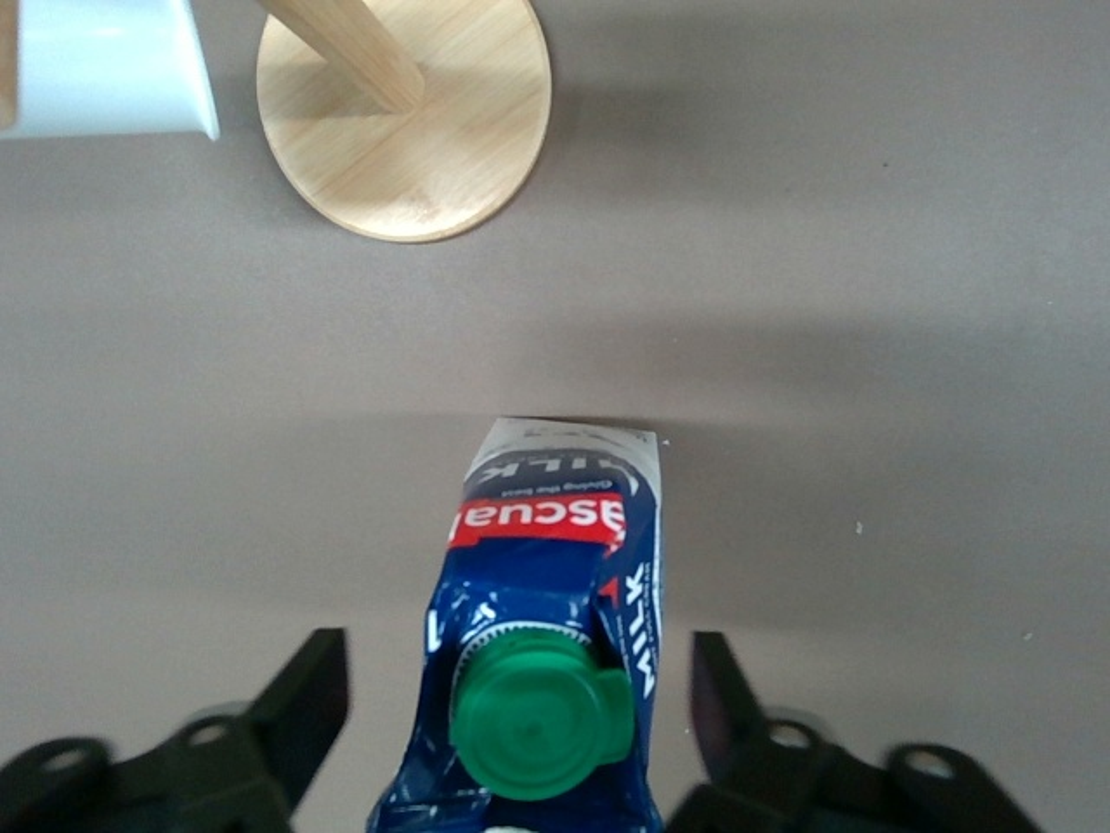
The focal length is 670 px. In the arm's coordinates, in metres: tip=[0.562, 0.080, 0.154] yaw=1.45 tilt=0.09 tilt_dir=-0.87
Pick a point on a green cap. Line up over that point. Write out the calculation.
Green cap: at (545, 715)
Where the gripper would land: (518, 678)
Gap right in the image ≈ 0.009 m
Gap up in the image ≈ 0.013 m, ignoring height (the point only appears below the landing spot because of the viewpoint)
Image right, in the arm's axes = (cos(yaw), sin(yaw)) = (cos(1.45), sin(1.45)) = (0.121, 0.993)
Image up, in the arm's axes = (-sin(yaw), cos(yaw)) = (-0.993, 0.121)
Move = gap right × image right + gap up × image up = 0.009 × (0.121, 0.993) + 0.013 × (-0.993, 0.121) = (-0.012, 0.011) m
Target = tip + move = (0.562, 0.080) + (-0.012, 0.011) = (0.550, 0.091) m
Length of the move = √((-0.012)² + 0.011²) = 0.016 m
Lined up to begin with (within 0.02 m)? 0.016 < 0.02, so yes
